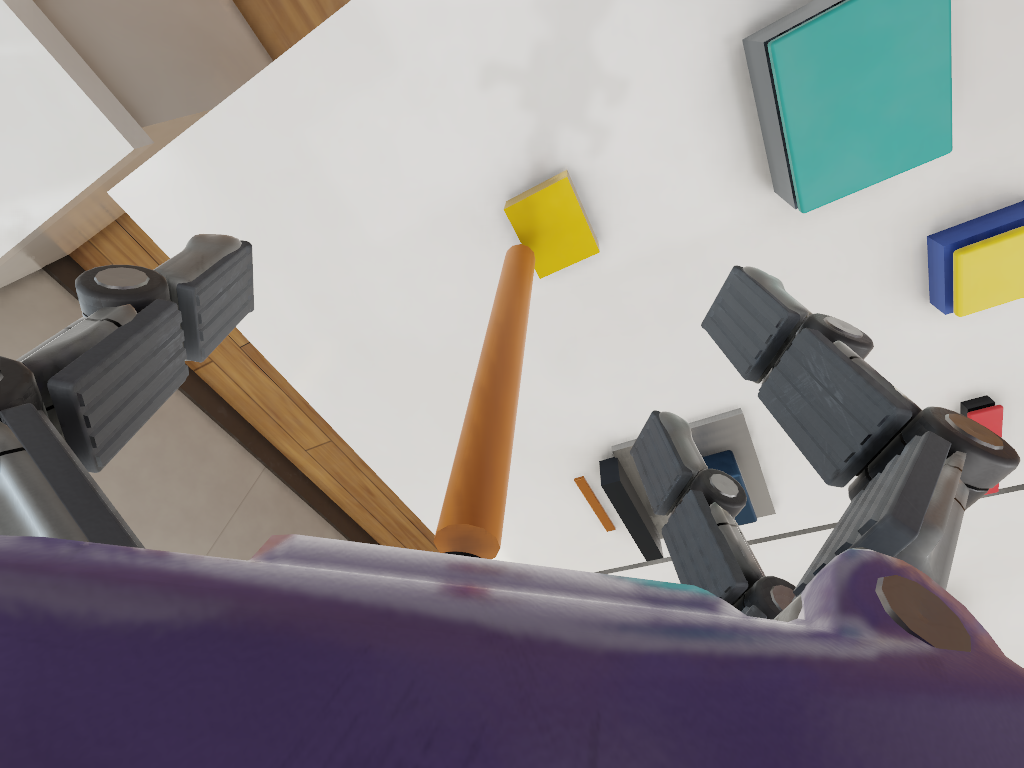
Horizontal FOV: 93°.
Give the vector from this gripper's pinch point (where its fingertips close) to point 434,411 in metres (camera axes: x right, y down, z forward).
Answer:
(-0.071, 0.046, 0.354)

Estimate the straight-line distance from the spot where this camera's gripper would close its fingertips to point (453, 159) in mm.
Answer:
253

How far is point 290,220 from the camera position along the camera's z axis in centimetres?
38.9

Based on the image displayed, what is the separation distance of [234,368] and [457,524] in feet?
5.563

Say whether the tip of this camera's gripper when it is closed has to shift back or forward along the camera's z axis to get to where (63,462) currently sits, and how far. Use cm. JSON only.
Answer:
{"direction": "back", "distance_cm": 8.2}

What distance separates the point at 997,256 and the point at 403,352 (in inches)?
17.88

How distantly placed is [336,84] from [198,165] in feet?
0.433

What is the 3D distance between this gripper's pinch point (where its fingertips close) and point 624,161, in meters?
0.256

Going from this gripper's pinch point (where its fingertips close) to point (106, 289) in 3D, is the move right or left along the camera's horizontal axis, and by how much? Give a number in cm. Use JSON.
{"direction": "left", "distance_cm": 6.9}

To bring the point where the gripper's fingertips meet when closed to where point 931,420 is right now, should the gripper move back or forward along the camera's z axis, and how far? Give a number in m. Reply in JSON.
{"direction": "back", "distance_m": 0.063}

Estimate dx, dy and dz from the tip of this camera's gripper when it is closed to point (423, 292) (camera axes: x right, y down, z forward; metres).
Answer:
(-0.067, -0.062, 0.272)

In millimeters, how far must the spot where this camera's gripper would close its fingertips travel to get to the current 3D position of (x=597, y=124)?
252

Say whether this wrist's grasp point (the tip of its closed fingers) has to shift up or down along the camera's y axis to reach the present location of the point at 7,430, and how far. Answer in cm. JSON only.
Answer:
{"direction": "down", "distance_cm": 2.4}

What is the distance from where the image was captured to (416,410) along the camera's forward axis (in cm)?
50.1

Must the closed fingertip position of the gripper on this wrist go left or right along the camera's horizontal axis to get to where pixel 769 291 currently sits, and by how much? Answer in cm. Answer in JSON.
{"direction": "right", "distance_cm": 7.5}

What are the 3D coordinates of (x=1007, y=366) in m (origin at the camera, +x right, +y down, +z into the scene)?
(0.422, -0.015, 0.412)

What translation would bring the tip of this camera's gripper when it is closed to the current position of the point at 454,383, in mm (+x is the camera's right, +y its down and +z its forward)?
(-47, 17, 329)

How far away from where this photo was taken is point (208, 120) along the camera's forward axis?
1.145 feet

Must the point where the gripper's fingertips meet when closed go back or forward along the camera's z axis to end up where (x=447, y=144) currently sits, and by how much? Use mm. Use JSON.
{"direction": "forward", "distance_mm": 199}

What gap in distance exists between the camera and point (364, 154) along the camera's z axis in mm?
354
